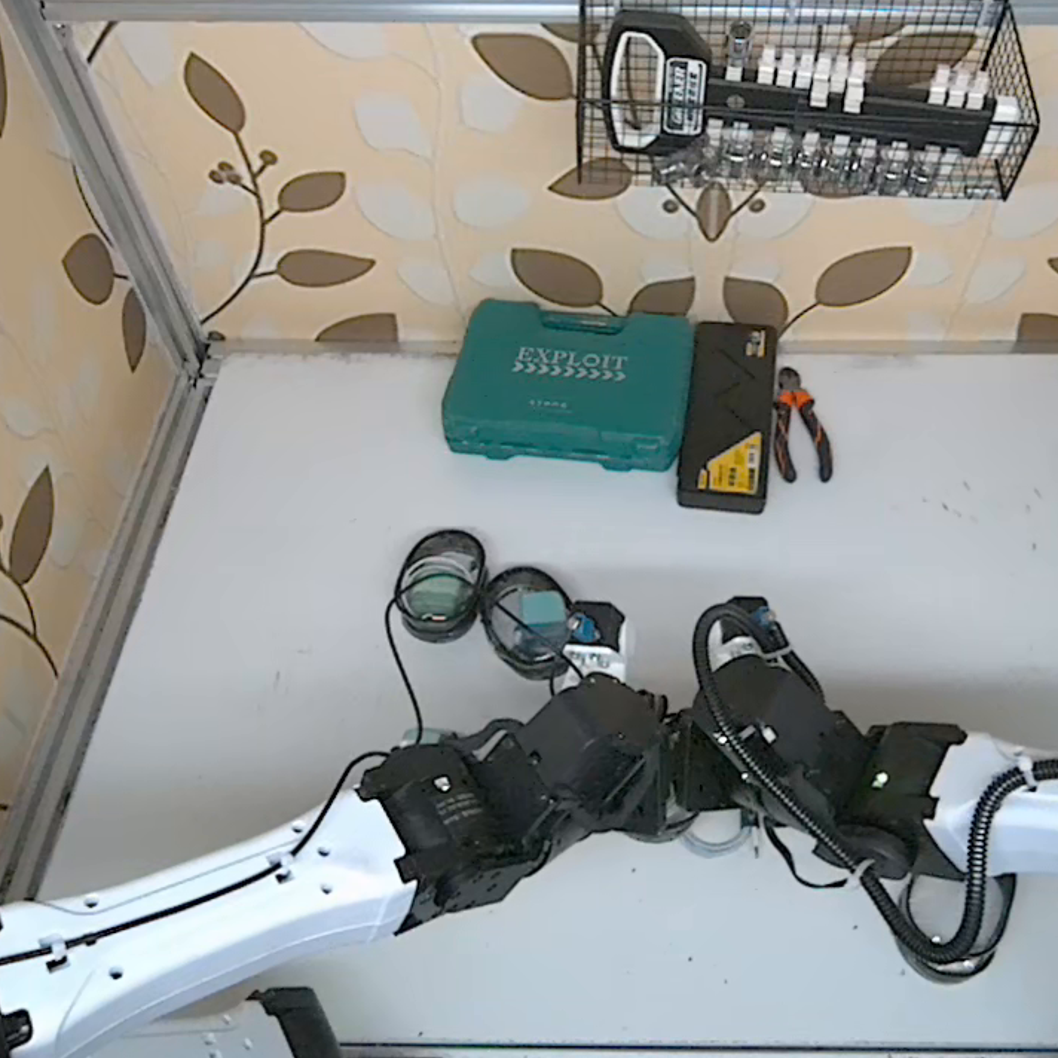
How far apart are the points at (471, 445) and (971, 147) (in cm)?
54.8
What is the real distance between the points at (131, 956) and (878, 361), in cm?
95.1
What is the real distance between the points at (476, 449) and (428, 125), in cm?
31.7
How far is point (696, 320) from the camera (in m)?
1.235
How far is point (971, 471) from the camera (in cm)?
112.0
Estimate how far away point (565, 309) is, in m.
1.224
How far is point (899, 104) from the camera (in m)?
0.843
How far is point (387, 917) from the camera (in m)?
0.530
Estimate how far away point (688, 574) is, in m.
1.075
